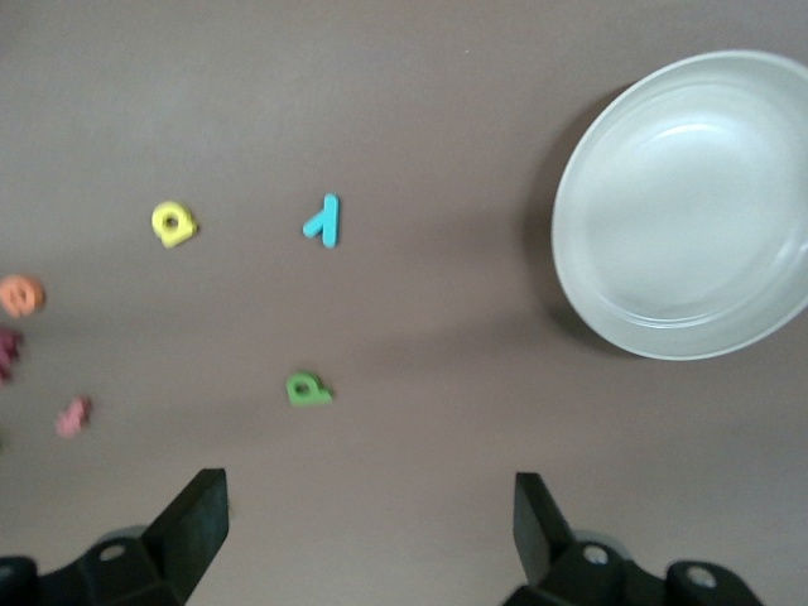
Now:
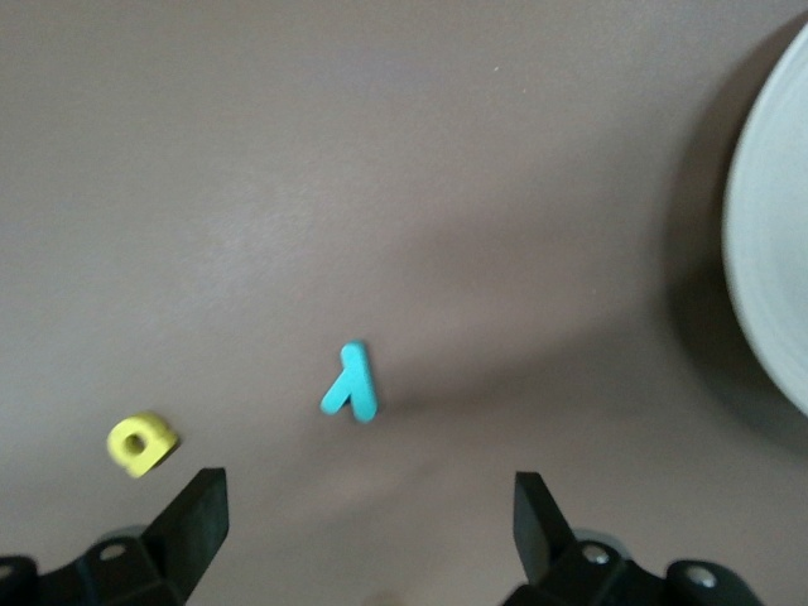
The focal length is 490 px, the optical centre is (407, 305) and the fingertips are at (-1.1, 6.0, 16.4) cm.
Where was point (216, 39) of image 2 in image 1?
out of view
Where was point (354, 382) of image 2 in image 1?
[327, 221]
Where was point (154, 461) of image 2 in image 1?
[180, 239]
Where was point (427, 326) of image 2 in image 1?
[380, 199]
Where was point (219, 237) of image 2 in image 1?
[263, 102]
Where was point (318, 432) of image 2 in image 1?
[295, 247]
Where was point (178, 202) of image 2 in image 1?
[241, 69]
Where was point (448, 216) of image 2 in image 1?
[413, 133]
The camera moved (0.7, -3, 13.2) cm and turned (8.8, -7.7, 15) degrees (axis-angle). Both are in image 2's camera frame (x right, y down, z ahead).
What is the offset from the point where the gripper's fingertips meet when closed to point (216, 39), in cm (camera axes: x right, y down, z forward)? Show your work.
Match in image 1: out of view, so can't triangulate
Estimated depth: about 20.1 cm
Right of the camera = (x - centre x) * depth / focal length = (216 - 407) * 20.1 / 490 = -7.8 cm
Down from the camera = (y - centre y) * depth / focal length = (39 - 305) * 20.1 / 490 = -10.9 cm
From the fingertips = (right, down, depth) - fingertips = (-7.8, -10.9, 20.1) - (-1.1, 6.0, 16.4) = (-6.7, -16.9, 3.7) cm
Is that point where the fingertips would close? no
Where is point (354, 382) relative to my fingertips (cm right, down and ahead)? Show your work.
Match in image 1: (327, 221)
Lens distortion: small
With the camera's turn undone = (327, 221) rotated by (-8.8, 7.7, -15) degrees = (385, 311)
Parallax in y = 311 - 382 = -71 px
Pixels from centre = 311 - 305 = 6 px
Depth = (focal length * move down - pixels from centre * move ahead) / parallax = (490 * (-3) - 6 * 13.2) / (-71) = (-1470 - 79.2) / (-71) = -1549.2 / (-71) = 21.8 cm
Right of the camera = (x - centre x) * depth / focal length = (354 - 407) * 21.8 / 490 = -2.4 cm
Down from the camera = (y - centre y) * depth / focal length = (382 - 305) * 21.8 / 490 = 3.4 cm
From the fingertips = (right, down, depth) - fingertips = (-2.4, 3.4, 21.8) - (-1.1, 6.0, 16.4) = (-1.3, -2.6, 5.4) cm
Is that point where the fingertips would close? no
